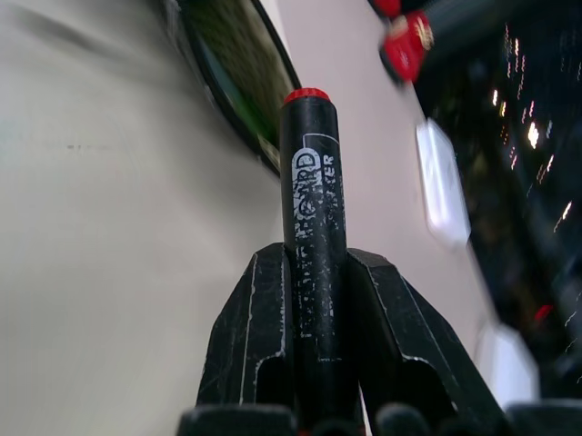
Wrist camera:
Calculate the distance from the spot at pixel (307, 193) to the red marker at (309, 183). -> 0.1 inches
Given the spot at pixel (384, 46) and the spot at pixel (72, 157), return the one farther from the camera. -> the spot at pixel (384, 46)
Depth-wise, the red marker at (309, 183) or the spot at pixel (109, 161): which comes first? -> the red marker at (309, 183)
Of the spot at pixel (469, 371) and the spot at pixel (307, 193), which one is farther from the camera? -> the spot at pixel (307, 193)
